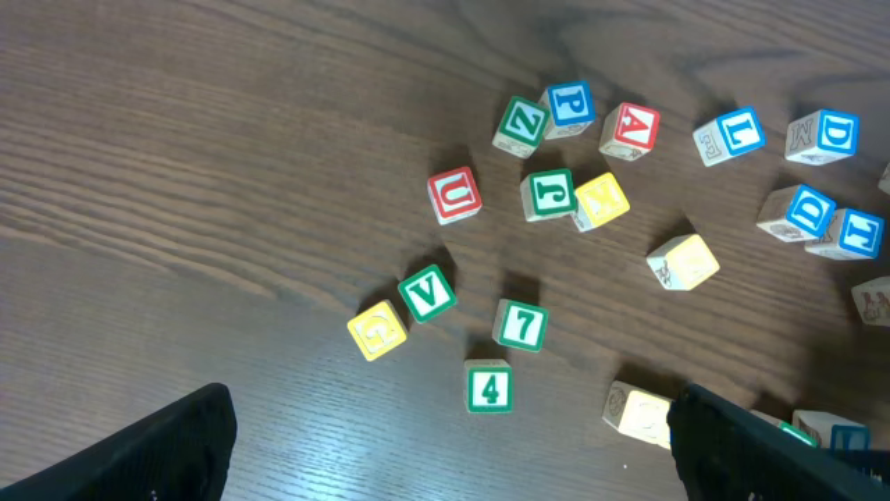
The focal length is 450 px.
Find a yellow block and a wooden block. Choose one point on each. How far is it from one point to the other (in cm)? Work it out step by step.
Yellow block: at (378, 331), depth ≈ 30.0 cm
Wooden block: at (730, 137), depth ≈ 32.2 cm
Offset across the image ≈ 28.3 cm
Depth offset = 32.2 − 30.0 = 2.2 cm
Distance = √(offset across the image² + depth offset²) = √(28.3² + 2.2²) = 28.4 cm
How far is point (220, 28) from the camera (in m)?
0.340
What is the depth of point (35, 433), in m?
0.312
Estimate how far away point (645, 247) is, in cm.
34.4
